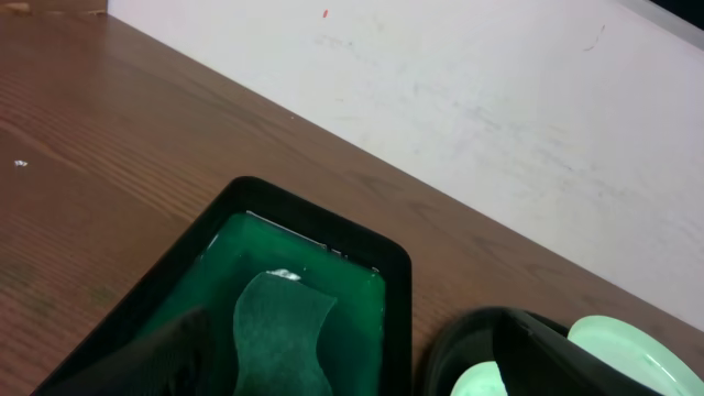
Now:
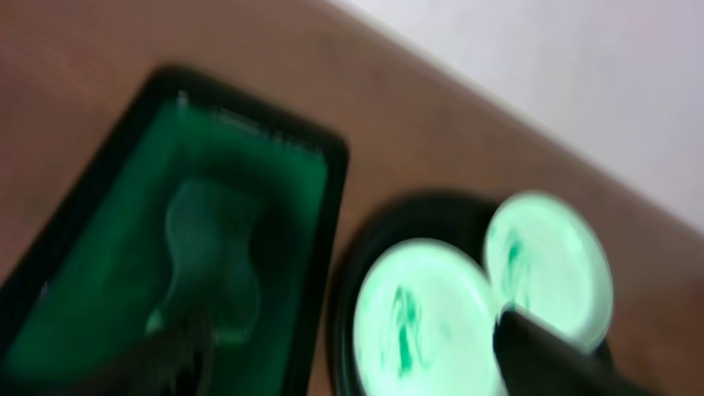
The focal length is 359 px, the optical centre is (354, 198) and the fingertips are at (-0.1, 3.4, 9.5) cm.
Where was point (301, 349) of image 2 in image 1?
out of view
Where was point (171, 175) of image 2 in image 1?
[237, 276]
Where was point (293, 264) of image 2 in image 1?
[364, 377]
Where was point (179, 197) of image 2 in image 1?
[249, 288]
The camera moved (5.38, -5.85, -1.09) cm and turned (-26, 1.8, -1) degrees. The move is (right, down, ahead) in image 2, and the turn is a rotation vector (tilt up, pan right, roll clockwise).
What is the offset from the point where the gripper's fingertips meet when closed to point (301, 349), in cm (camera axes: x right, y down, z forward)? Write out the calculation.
In image 1: out of view, so can't triangulate
Estimated depth ≈ 28.0 cm
Right of the camera = (x - centre x) · depth / focal length = (301 - 354) · 28.0 / 359 = -4.1 cm
Down from the camera = (y - centre y) · depth / focal length = (349 - 198) · 28.0 / 359 = 11.8 cm
From the fingertips = (right, down, depth) - fingertips = (-4.1, 11.8, 28.0) - (-0.1, 3.4, 9.5) = (-4.0, 8.4, 18.5) cm
Between the fingers? no
